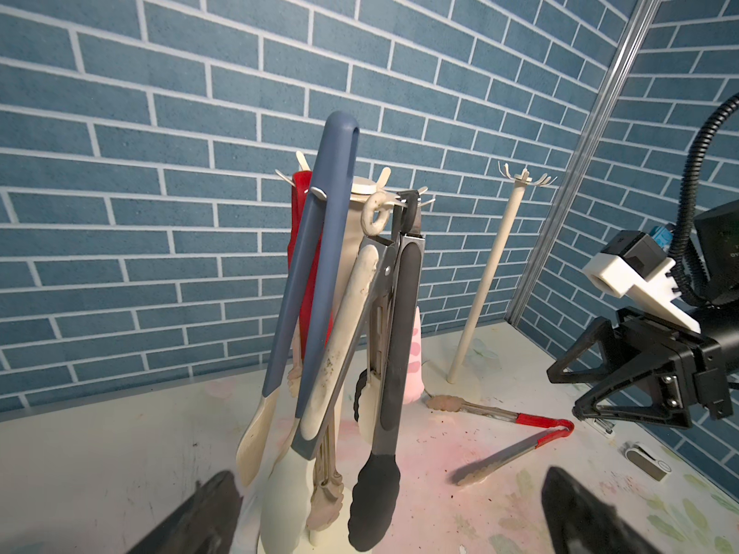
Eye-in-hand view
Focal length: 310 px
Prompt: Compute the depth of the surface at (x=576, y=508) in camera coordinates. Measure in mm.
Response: I'd say 68 mm.

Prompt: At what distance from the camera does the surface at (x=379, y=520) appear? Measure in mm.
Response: About 216 mm.

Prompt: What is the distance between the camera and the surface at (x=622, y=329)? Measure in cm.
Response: Roughly 27.4 cm.

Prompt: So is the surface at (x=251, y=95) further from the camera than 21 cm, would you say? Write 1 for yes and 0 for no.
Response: 1

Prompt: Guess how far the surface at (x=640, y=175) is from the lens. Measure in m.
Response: It's about 0.680 m away.

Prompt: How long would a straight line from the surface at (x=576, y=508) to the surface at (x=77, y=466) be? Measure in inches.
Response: roughly 22.7 in

